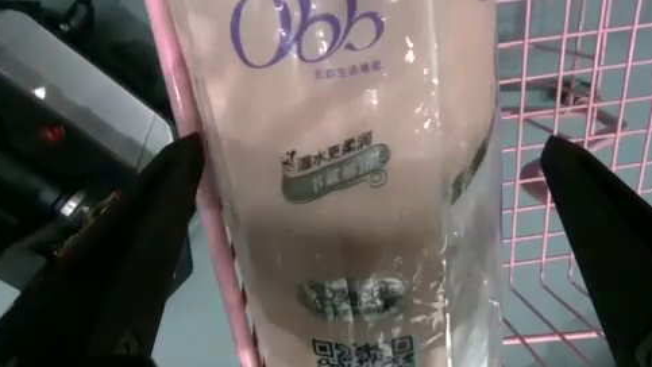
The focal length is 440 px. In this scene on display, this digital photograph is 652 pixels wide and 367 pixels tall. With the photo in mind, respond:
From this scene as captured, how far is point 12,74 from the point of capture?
0.58m

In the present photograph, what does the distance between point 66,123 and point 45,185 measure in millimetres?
136

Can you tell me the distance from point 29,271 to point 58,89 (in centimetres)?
42.0

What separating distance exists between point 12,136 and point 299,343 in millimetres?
671

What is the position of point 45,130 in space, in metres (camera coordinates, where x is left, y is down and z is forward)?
(0.389, -0.074, 0.617)

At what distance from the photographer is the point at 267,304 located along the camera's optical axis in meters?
0.13

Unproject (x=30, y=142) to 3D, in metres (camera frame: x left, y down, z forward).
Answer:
(0.417, -0.058, 0.629)

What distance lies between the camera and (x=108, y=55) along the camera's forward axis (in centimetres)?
77.6

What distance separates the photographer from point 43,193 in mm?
689

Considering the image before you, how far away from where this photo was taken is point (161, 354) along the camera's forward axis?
1065 mm

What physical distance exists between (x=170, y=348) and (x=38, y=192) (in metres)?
0.53

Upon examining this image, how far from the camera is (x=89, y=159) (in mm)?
636

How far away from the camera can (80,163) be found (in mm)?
640

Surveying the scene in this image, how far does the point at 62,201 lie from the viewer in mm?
698

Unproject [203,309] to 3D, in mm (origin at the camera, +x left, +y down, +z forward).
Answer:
(273, 281, 1004)

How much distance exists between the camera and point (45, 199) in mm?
692

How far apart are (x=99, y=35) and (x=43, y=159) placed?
25.4 cm

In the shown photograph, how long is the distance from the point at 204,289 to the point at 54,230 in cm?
36.4
